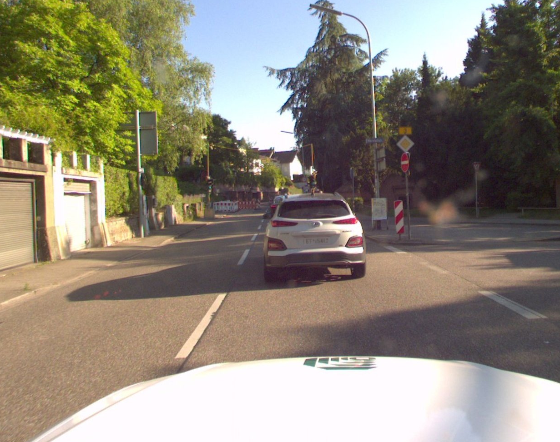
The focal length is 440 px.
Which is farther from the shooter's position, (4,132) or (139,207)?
(139,207)

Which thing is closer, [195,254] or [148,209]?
[195,254]

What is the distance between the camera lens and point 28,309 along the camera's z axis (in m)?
7.47

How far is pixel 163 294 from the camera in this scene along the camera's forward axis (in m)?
7.58

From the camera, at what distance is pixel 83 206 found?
16.7 meters

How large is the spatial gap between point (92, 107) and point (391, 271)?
52.3 feet

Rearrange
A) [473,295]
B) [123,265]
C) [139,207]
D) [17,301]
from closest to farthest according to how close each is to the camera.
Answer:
[473,295]
[17,301]
[123,265]
[139,207]

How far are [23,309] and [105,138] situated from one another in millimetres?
12806

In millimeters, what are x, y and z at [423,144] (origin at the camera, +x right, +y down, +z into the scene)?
(9186, -4807, 26855)

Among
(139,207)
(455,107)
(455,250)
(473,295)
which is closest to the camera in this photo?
(473,295)

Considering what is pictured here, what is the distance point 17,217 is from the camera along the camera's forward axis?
41.0 feet

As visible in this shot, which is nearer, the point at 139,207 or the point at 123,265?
the point at 123,265

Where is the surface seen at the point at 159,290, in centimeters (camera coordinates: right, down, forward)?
(-200, 116, 797)

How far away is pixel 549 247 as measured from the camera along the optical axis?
1112 centimetres

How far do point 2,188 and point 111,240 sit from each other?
625cm

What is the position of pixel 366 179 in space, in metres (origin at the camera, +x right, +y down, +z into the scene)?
(7.20, -3.36, 35.06)

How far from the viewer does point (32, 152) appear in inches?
515

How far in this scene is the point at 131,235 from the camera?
20.2m

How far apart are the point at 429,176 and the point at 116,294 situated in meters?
23.5

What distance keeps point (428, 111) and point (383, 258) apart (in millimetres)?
20420

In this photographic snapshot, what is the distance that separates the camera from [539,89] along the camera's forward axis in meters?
22.0

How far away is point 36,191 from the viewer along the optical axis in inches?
517

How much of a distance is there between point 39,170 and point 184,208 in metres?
20.4
